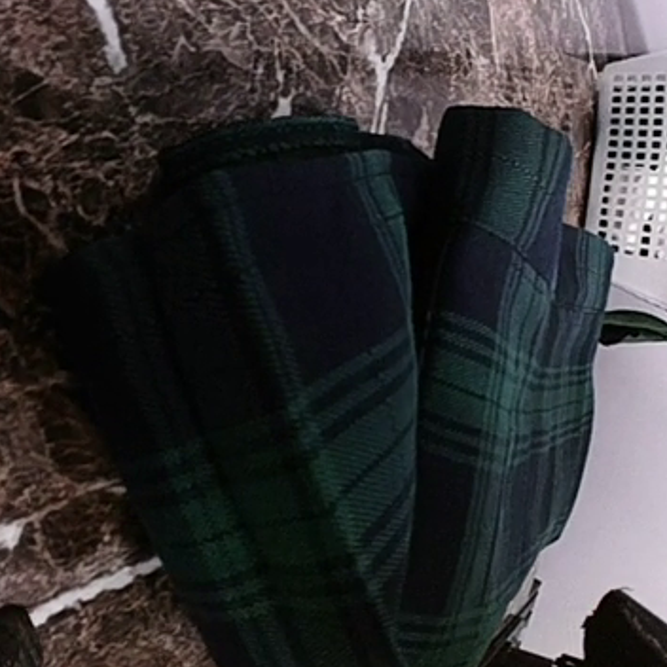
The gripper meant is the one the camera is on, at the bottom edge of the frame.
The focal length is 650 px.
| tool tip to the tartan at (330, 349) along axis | 44 millimetres |
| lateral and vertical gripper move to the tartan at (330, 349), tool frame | 3 millimetres right and 29 millimetres up |
